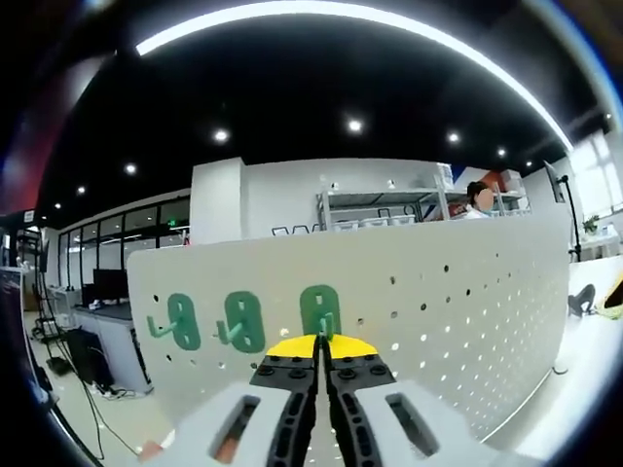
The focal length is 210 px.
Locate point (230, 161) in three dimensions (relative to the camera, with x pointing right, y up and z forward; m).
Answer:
(-1.133, 1.003, 2.389)

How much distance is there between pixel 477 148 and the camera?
107.25 inches

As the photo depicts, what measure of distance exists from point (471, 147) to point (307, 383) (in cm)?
427.3

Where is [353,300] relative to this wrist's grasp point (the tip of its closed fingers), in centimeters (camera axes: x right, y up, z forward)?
(2.7, 0.9, 0.7)

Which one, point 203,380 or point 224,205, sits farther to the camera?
point 224,205

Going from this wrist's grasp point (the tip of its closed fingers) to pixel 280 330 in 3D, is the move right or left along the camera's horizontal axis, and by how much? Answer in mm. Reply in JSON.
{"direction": "left", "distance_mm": 21}

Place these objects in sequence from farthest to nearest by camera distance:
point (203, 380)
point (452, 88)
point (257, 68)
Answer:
point (452, 88) > point (257, 68) > point (203, 380)

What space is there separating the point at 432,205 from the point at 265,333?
3260 mm

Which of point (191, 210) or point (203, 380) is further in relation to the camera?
point (191, 210)

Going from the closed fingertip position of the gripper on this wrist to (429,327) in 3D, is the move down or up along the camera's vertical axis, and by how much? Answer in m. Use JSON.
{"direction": "down", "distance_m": 0.020}

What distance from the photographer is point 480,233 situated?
148 mm

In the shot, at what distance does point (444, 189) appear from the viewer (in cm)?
227.2

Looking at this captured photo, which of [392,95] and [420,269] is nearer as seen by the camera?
[420,269]

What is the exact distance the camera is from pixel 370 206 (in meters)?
2.671

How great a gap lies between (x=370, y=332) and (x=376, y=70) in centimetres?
241.0

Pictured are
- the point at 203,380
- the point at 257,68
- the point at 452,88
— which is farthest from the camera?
the point at 452,88

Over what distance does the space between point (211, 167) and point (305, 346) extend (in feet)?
9.262

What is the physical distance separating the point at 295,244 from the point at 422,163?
3.584m

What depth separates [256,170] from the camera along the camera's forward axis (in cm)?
266.9

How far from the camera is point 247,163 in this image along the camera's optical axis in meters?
2.783

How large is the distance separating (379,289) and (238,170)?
8.622ft

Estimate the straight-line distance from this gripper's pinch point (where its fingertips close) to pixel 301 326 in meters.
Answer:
0.011

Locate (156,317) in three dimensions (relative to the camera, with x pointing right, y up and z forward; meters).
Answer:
(-0.127, -0.063, 0.117)

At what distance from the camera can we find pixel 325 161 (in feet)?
9.148

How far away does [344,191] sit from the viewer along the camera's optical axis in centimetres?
209.3

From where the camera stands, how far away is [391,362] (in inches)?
5.01

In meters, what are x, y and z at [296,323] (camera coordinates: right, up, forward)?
(-0.014, -0.056, 0.127)
